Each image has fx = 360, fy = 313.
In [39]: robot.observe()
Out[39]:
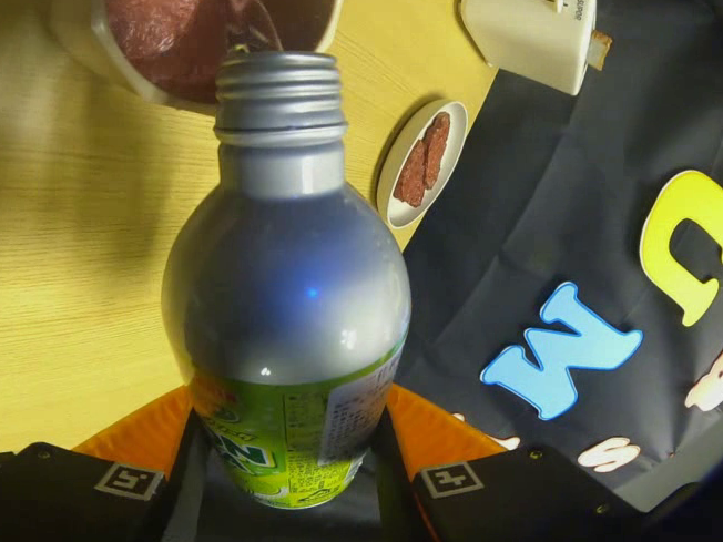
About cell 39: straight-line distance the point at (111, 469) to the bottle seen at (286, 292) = 2.9 inches
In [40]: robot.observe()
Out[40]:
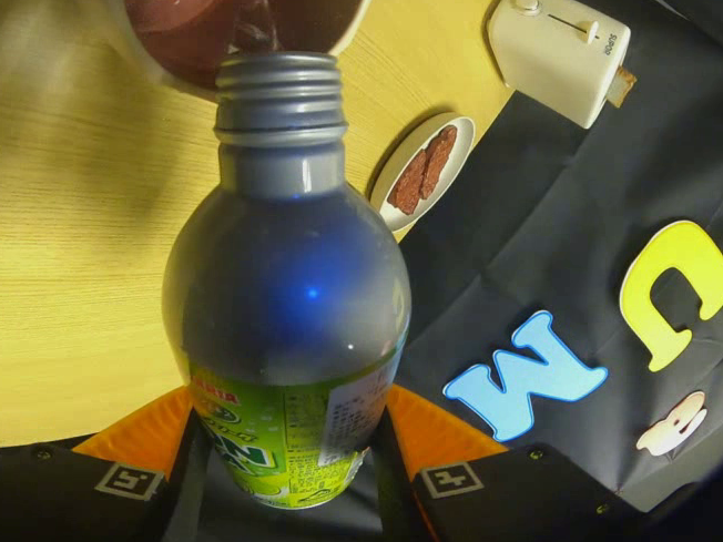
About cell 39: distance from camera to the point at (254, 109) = 2.5 inches
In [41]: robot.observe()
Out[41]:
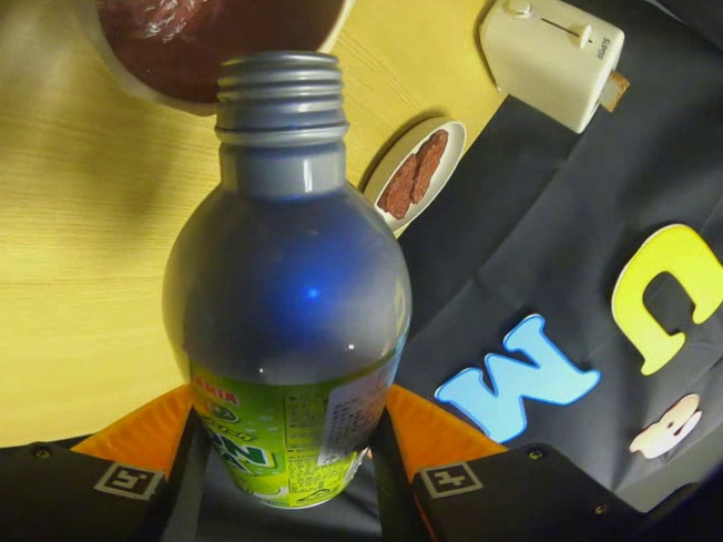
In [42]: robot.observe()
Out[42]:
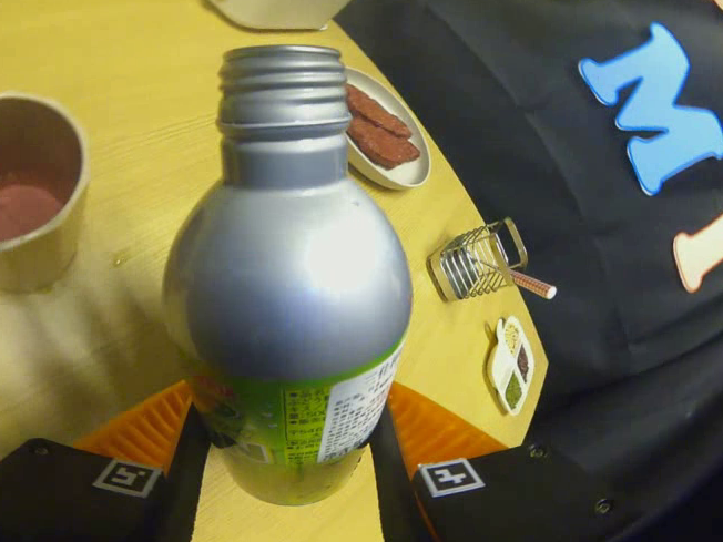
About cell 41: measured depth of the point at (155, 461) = 3.1 inches
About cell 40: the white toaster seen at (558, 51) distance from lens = 11.5 inches
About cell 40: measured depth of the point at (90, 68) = 4.8 inches
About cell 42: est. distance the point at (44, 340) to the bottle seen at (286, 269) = 8.0 inches
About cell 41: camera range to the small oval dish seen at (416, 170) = 19.3 inches
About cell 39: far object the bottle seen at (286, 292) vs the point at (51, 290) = the point at (51, 290)
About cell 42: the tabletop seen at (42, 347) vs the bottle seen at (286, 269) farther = the tabletop
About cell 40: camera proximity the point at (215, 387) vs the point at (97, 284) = the point at (215, 387)
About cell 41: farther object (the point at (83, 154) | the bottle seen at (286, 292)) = the point at (83, 154)
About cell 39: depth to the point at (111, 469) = 2.5 inches
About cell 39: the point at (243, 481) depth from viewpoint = 4.9 inches
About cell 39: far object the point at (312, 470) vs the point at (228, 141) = the point at (312, 470)
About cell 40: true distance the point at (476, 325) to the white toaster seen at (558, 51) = 24.9 inches
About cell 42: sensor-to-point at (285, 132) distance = 2.6 inches
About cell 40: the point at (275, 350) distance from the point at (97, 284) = 10.3 inches
